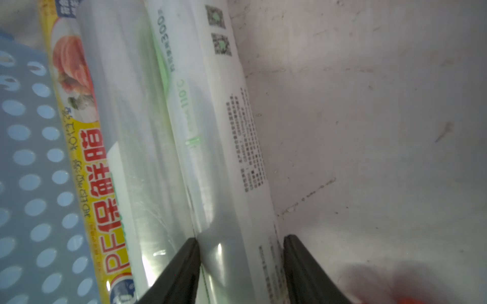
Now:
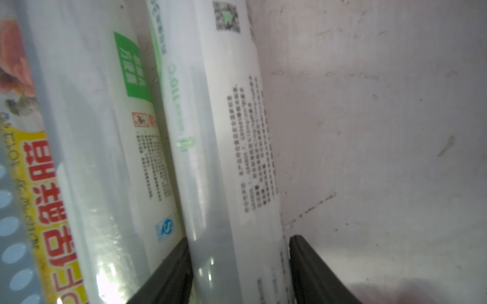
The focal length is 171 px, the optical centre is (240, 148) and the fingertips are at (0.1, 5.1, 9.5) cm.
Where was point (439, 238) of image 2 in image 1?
[438, 222]
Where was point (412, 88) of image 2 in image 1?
[406, 79]
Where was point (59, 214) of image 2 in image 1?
[106, 189]
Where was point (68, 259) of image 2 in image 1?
[112, 226]
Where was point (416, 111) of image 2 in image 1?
[411, 100]
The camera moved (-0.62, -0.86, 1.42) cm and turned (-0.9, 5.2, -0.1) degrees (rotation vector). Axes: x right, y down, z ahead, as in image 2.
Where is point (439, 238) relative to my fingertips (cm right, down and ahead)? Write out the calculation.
Same point in image 1: (438, 222)
Lens distortion: small
Without the rotation = (438, 222) rotated by (0.9, -5.2, 0.1) degrees = (404, 213)
Parallax in x = 404 - 439 = -35 px
Pixels from centre = 404 - 240 = 164 px
Depth = (focal length × move right - pixels from centre × move ahead) / parallax = (171 × (-0.62) - 164 × 1.42) / (-35) = (-106.02 - 232.88) / (-35) = -338.9 / (-35) = 9.7 cm
Right of the camera ≈ 11.4 cm
Down from the camera ≈ 4.8 cm
Offset = (right, down, depth) - fingertips = (11.4, 4.8, 9.7) - (0.1, 5.1, 9.5) = (11.3, -0.3, 0.2) cm
Would closing now pinch that exact spot? no
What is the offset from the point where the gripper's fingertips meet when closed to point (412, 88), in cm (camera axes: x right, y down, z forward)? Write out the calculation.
Same point in image 1: (406, 79)
Lens distortion: small
Without the rotation = (406, 79) rotated by (0.9, -5.2, 0.1) degrees = (379, 82)
Parallax in x = 379 - 412 = -33 px
Pixels from centre = 379 - 240 = 139 px
Depth = (focal length × move right - pixels from centre × move ahead) / parallax = (171 × (-0.62) - 139 × 1.42) / (-33) = (-106.02 - 197.38) / (-33) = -303.4 / (-33) = 9.2 cm
Right of the camera ≈ 9.3 cm
Down from the camera ≈ -3.0 cm
Offset = (right, down, depth) - fingertips = (9.3, -3.0, 9.2) - (0.1, 5.1, 9.5) = (9.2, -8.1, -0.3) cm
Would closing now pinch that exact spot? no
